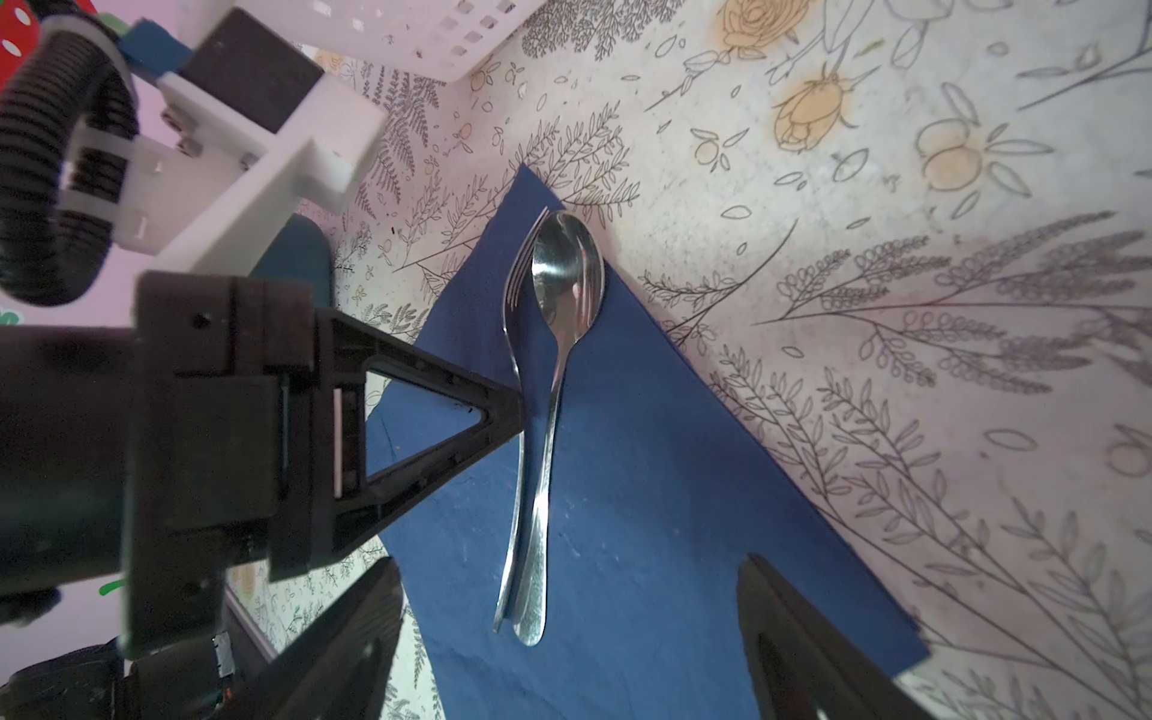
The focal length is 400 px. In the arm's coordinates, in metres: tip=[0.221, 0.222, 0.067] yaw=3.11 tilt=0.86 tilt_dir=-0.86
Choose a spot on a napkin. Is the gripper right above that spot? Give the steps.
Napkin: at (654, 498)
Where the gripper would land: (662, 526)
Offset right in the image ≈ -0.001 m
Offset up in the image ≈ 0.009 m
Image right, in the arm's axes = (cos(yaw), sin(yaw)) = (cos(3.11), sin(3.11)) = (-1.000, 0.032)
Image up, in the arm's axes = (-sin(yaw), cos(yaw)) = (-0.032, -1.000)
Move = offset right × image right + offset up × image up = -0.001 × (-1.000, 0.032) + 0.009 × (-0.032, -1.000) = (0.001, -0.009) m
Target = tip + move = (0.221, 0.222) + (0.001, -0.009) = (0.222, 0.213) m
Length of the move = √(0.001² + (-0.009)²) = 0.009 m
Lined up (within 0.02 m)? 0.009 < 0.02, so yes
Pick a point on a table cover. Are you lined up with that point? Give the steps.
Table cover: at (873, 312)
Where the gripper would land: (662, 526)
Offset right in the image ≈ 0.063 m
Offset up in the image ≈ 0.061 m
Image right, in the arm's axes = (cos(yaw), sin(yaw)) = (cos(3.11), sin(3.11)) = (-1.000, 0.032)
Image up, in the arm's axes = (-sin(yaw), cos(yaw)) = (-0.032, -1.000)
Move = offset right × image right + offset up × image up = 0.063 × (-1.000, 0.032) + 0.061 × (-0.032, -1.000) = (-0.065, -0.059) m
Target = tip + move = (0.221, 0.222) + (-0.065, -0.059) = (0.156, 0.163) m
Length of the move = √((-0.065)² + (-0.059)²) = 0.088 m
Lined up (within 0.02 m)? 0.088 ≥ 0.02, so no
